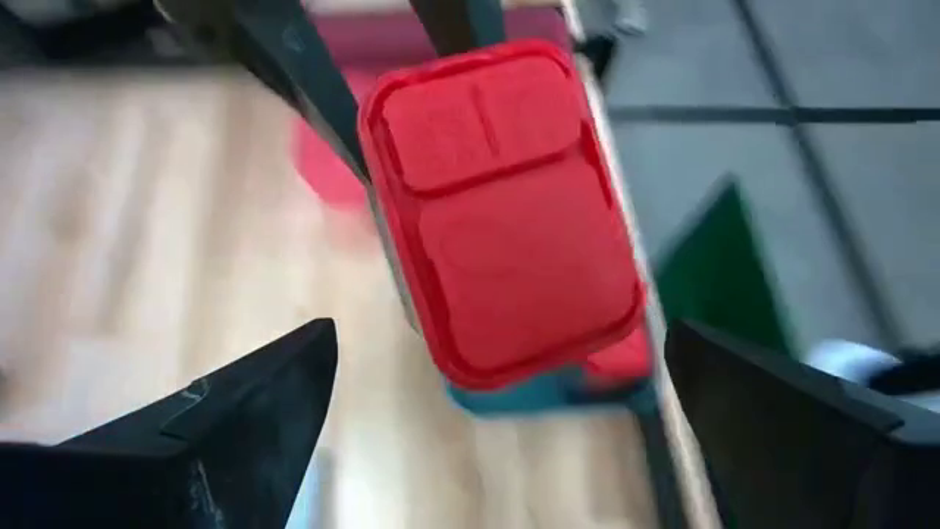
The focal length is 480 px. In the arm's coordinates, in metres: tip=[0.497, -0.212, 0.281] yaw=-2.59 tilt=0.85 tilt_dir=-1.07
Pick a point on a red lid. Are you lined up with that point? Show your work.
Red lid: pixel (500, 206)
Going straight down, the gripper lands at: (513, 343)
Gap right in the image ≈ -0.006 m
Gap up in the image ≈ 0.017 m
Image right, in the arm's axes = (cos(yaw), sin(yaw)) = (cos(-2.59), sin(-2.59)) = (-0.852, -0.524)
Image up, in the arm's axes = (-sin(yaw), cos(yaw)) = (0.524, -0.852)
Move = gap right × image right + gap up × image up = -0.006 × (-0.852, -0.524) + 0.017 × (0.524, -0.852) = (0.014, -0.011) m
Goal = tip + move = (0.497, -0.212) + (0.014, -0.011) = (0.511, -0.223) m
Distance to move = √(0.014² + (-0.011)²) = 0.018 m
Lined up (within 0.02 m)? 0.018 < 0.02, so yes
